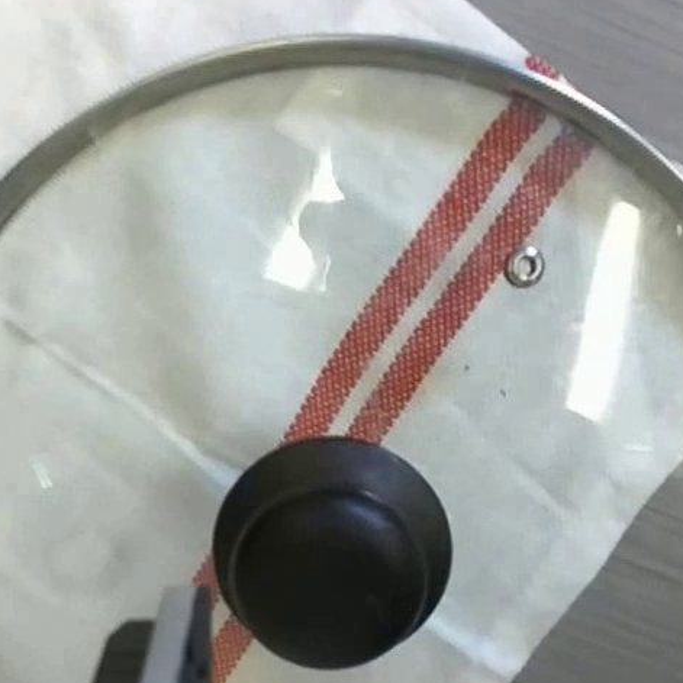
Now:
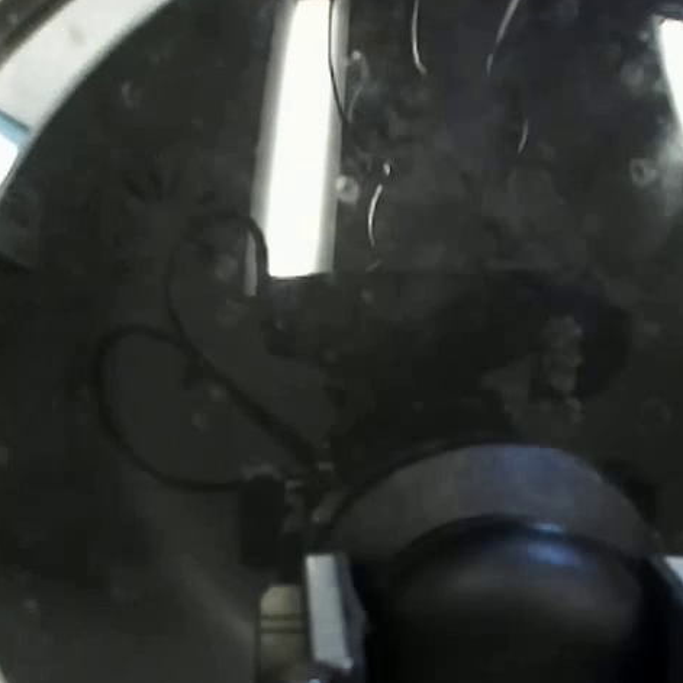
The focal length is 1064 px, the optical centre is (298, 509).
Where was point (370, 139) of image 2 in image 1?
out of view
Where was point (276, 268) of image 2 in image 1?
out of view
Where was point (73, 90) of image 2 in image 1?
out of view
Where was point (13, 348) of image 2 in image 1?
out of view
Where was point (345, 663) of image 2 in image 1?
on the gripper
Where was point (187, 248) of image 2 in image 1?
out of view
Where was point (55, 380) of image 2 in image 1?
out of view
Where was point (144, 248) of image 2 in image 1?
out of view
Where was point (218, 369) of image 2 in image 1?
out of view
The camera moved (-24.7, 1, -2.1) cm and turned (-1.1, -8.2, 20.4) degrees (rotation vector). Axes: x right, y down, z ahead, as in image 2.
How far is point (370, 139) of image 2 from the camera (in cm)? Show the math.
Same point in image 1: out of view, so can't triangulate
Estimated depth: about 19.1 cm
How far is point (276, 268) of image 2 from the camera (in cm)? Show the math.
Same point in image 1: out of view, so can't triangulate
Estimated depth: about 19.8 cm
